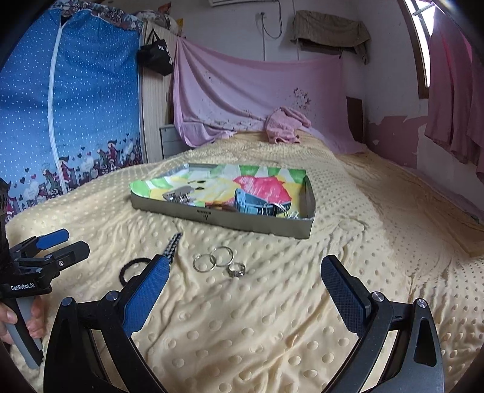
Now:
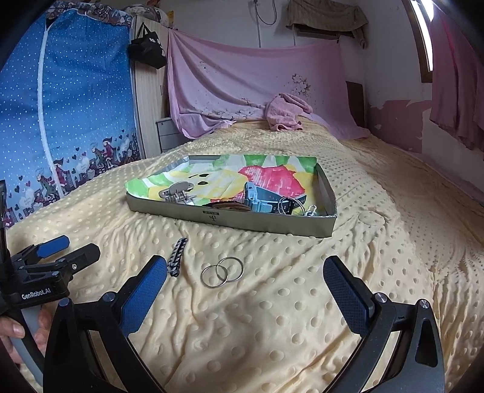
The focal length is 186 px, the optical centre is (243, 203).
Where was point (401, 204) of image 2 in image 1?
[389, 216]
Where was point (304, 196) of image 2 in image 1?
[289, 204]
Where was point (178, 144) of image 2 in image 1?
[179, 152]
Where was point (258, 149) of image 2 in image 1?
[254, 160]
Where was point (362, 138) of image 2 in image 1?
[359, 153]
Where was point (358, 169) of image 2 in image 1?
[347, 182]
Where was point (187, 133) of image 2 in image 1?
[189, 141]
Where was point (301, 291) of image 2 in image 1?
[276, 281]
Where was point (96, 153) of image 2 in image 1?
[100, 154]
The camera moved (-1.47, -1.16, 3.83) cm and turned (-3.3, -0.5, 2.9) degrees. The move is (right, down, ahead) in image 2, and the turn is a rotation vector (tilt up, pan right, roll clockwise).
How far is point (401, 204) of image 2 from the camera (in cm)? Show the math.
Match in image 1: (389, 216)
Lens distortion: too large to triangulate
Estimated depth ≈ 38.3 cm
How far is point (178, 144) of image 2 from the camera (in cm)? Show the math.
Match in image 1: (179, 152)
Lens distortion: too large to triangulate
Estimated depth ≈ 144.7 cm
